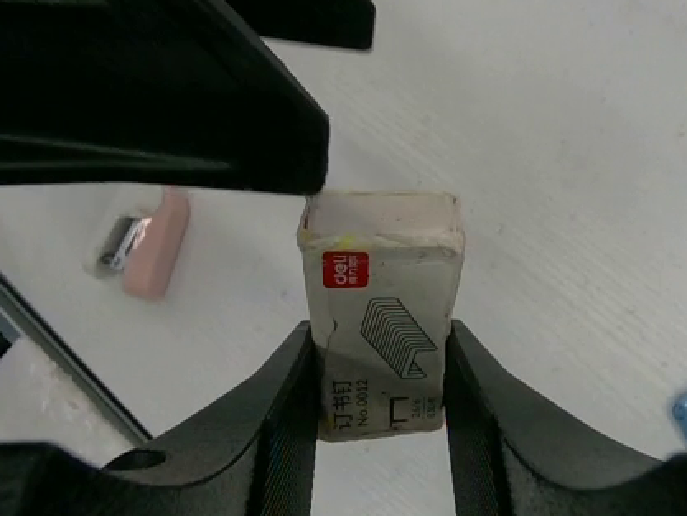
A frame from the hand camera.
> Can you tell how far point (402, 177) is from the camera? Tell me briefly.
It's about 35.2 centimeters away.
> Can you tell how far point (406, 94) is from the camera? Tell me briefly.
It's about 35.7 centimeters away.
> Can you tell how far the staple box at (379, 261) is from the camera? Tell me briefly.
It's about 11.5 centimeters away.
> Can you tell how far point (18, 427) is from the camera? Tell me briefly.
It's about 37.4 centimeters away.
